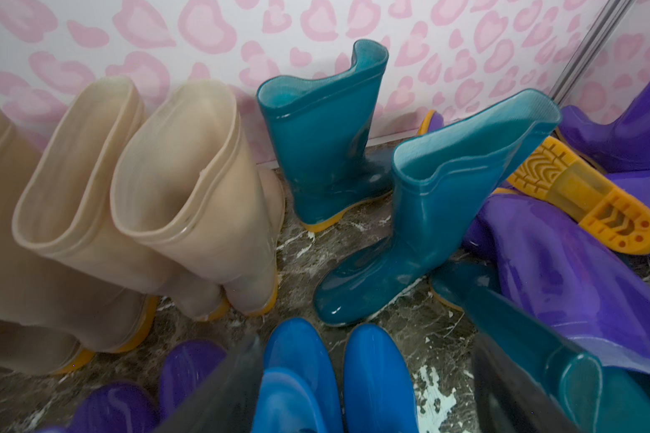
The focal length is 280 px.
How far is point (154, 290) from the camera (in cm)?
27.3
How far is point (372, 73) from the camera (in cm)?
30.8
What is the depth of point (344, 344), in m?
0.394
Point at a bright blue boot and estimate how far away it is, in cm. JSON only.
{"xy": [378, 385], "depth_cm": 32.0}
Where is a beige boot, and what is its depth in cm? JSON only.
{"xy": [62, 227], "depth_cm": 19.1}
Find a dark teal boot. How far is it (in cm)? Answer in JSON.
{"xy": [450, 166], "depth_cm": 21.7}
